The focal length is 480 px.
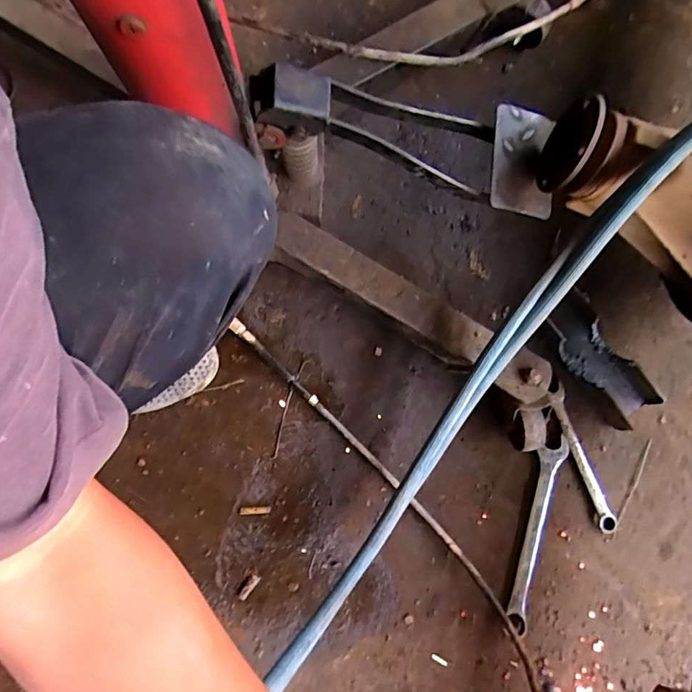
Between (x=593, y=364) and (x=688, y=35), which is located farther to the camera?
(x=688, y=35)

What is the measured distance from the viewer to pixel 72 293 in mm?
239

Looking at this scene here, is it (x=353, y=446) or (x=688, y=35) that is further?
(x=688, y=35)

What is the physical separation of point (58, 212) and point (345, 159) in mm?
510

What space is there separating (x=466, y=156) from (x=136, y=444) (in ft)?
1.923

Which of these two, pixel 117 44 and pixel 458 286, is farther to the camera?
pixel 458 286

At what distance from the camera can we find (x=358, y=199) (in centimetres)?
65.2

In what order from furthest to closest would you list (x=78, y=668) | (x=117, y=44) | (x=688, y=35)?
(x=688, y=35) > (x=117, y=44) > (x=78, y=668)

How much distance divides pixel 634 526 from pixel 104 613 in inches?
24.13

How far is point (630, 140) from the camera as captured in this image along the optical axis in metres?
0.449

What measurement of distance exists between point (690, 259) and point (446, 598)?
0.476m

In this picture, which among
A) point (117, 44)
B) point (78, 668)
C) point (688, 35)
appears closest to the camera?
point (78, 668)

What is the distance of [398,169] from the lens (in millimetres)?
664

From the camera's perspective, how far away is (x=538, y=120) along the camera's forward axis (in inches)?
21.36

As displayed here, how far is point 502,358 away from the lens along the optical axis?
1.715 ft

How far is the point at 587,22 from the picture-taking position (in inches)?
27.34

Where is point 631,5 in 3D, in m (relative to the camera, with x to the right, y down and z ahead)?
(0.410, -0.489, 0.679)

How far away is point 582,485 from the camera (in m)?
0.614

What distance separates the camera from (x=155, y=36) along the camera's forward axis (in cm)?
34.7

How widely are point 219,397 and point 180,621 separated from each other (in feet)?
1.211

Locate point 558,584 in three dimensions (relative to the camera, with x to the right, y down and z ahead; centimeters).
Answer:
(26.9, 30.1, 59.7)

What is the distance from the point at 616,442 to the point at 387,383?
0.309 metres

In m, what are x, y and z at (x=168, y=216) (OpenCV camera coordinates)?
(-0.083, -0.061, 0.224)
